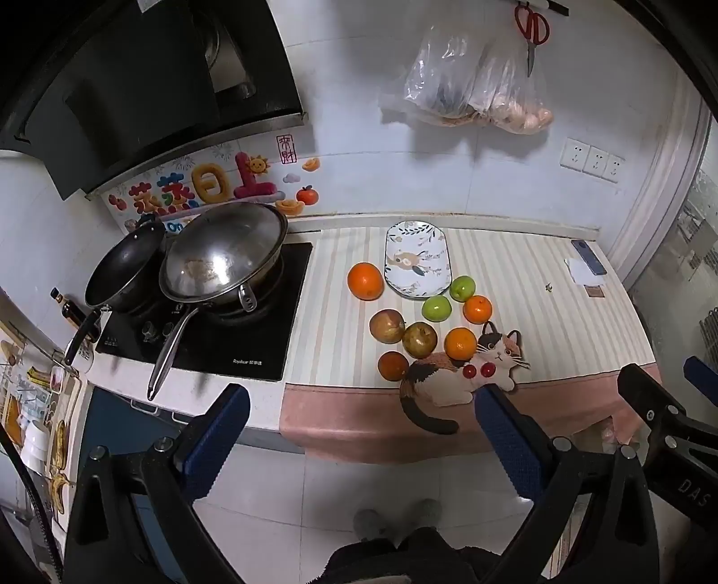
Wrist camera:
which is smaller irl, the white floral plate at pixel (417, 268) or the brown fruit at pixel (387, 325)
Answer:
The brown fruit.
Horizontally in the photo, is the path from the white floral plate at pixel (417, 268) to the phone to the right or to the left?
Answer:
Right.
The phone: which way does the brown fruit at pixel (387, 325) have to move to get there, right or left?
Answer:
Right.
